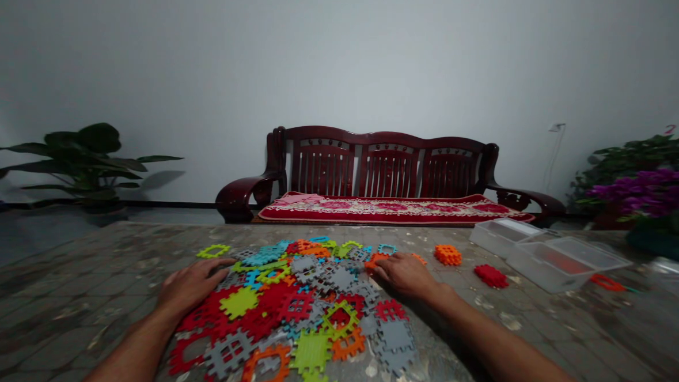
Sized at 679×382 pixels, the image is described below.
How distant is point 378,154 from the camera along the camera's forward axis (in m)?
1.362

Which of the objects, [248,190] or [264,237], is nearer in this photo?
[264,237]

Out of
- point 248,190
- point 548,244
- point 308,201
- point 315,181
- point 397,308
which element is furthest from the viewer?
point 315,181

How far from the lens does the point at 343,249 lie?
495mm

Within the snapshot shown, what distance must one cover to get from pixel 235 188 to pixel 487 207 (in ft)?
5.192

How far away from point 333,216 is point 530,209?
121.5 centimetres

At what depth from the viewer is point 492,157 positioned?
4.228 ft

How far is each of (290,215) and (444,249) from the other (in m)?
0.725

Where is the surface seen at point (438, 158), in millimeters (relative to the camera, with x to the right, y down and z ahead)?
(799, -346, 1357)

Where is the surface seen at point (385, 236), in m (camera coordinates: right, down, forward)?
(0.154, 0.196, 0.576)

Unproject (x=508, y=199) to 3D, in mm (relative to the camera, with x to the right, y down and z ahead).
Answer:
(1216, 81, 1145)

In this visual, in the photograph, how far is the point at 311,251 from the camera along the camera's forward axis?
469mm

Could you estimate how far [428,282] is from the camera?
31.1 centimetres

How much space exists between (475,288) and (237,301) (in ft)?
1.572

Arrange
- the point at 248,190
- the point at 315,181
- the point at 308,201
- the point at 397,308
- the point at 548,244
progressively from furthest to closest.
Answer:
the point at 315,181 > the point at 308,201 > the point at 248,190 > the point at 548,244 > the point at 397,308

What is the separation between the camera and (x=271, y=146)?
1.331 m

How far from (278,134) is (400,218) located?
1.051m

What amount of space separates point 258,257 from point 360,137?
117.3 centimetres

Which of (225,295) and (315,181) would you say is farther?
(315,181)

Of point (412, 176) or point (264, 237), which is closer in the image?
point (264, 237)

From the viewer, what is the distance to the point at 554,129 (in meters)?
1.270

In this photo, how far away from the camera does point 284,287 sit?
14.04 inches

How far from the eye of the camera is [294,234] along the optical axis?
589mm
